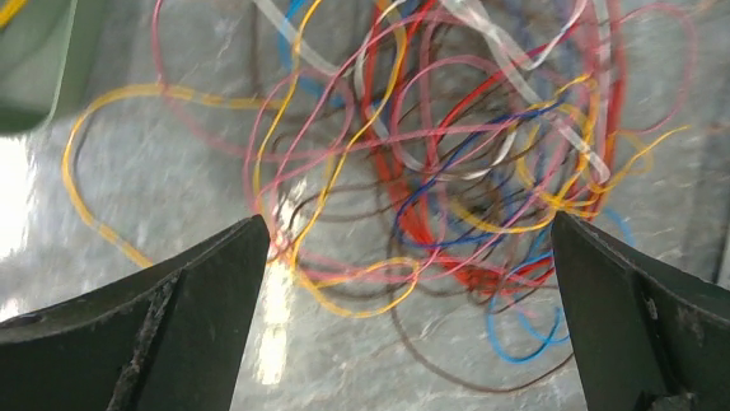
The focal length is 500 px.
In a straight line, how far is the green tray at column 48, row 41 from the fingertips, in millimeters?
That's about 177 mm.
